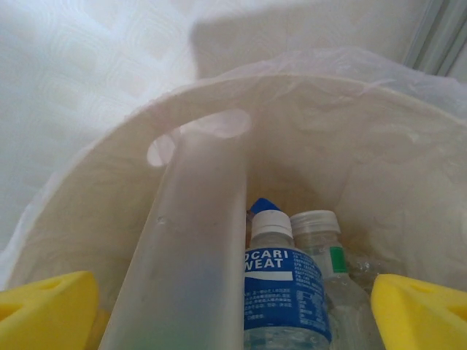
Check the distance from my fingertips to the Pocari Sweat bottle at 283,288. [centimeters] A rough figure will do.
Approx. 8 cm.
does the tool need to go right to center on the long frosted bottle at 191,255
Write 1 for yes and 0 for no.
0
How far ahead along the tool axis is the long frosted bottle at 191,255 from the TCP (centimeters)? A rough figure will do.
Approx. 4 cm.
